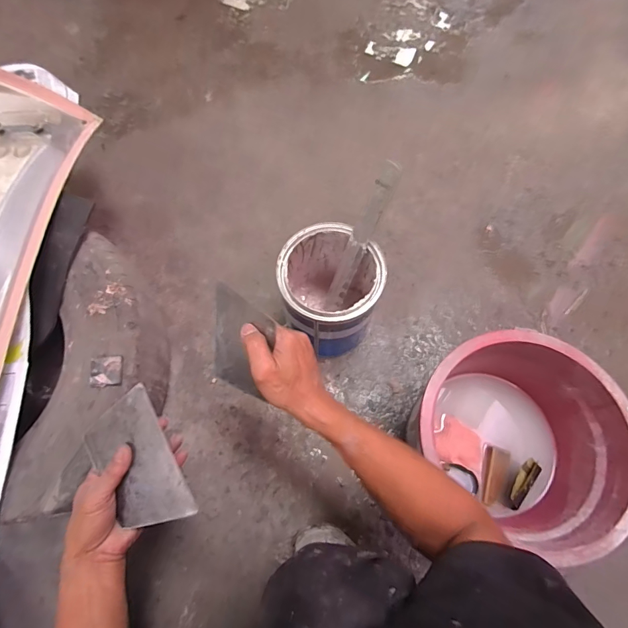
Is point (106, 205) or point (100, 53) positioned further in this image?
point (100, 53)

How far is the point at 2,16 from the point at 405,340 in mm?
1509

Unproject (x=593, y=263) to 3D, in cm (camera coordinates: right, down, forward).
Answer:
(58.8, -10.6, 82.3)

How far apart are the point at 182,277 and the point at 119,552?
540mm

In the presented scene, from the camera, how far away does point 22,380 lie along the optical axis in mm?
554

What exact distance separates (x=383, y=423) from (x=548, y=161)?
743 millimetres

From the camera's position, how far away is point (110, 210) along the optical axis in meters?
0.873

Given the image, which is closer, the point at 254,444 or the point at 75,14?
the point at 254,444

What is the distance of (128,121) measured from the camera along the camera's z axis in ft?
3.274

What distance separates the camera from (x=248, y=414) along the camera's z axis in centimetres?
71.1

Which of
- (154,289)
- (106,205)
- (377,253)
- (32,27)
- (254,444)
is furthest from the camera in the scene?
(32,27)

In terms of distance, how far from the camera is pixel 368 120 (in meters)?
0.979

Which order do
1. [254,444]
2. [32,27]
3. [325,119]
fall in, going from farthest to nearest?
[32,27]
[325,119]
[254,444]

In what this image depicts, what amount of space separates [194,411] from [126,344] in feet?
0.667

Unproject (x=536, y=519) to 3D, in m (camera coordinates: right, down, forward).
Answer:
(0.311, 0.288, 0.539)

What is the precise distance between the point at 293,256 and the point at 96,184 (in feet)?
1.916

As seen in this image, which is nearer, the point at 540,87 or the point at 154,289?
the point at 154,289

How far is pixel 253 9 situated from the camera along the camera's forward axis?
1.131 meters

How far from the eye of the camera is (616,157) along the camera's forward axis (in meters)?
0.943

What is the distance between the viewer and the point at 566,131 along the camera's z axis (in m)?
0.969

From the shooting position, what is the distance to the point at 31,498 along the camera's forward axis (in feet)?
1.615

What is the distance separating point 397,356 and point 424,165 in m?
0.481

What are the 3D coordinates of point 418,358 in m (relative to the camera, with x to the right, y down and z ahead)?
(0.202, 0.086, 0.745)
